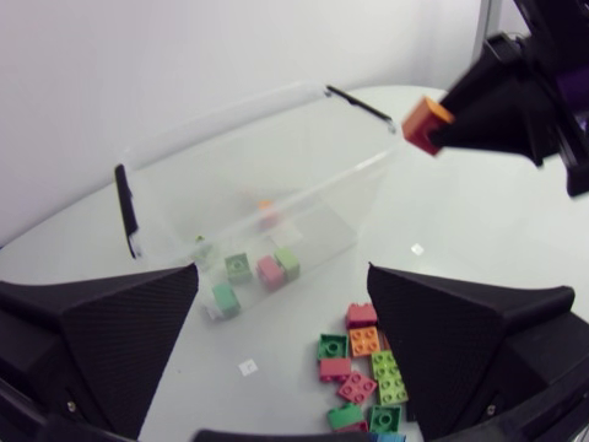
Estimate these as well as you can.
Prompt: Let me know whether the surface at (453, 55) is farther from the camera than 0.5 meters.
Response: yes

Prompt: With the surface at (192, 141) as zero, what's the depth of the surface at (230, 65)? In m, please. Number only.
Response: 0.200

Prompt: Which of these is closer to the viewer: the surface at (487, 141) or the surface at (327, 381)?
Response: surface at (487, 141)

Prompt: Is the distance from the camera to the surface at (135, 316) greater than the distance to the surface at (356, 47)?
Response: no

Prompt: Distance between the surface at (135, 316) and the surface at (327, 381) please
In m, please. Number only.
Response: 0.256

